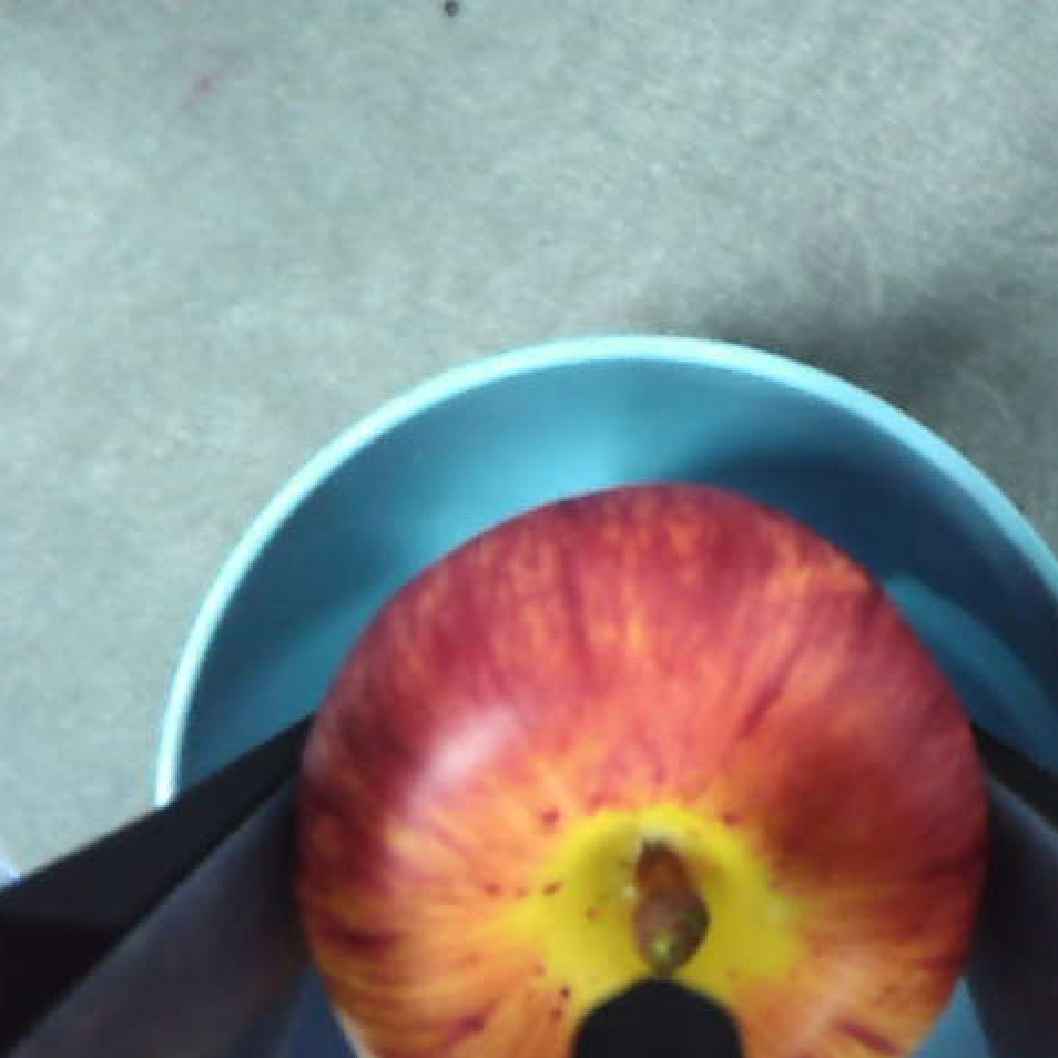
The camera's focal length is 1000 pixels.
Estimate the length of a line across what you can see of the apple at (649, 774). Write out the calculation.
Physical span: about 6.5 cm
Endpoints: (302, 774), (981, 774)
Apparent span = 981 - 302 = 679 px
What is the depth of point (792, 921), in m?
0.09
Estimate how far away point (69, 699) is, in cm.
19.5
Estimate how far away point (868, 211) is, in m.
0.17
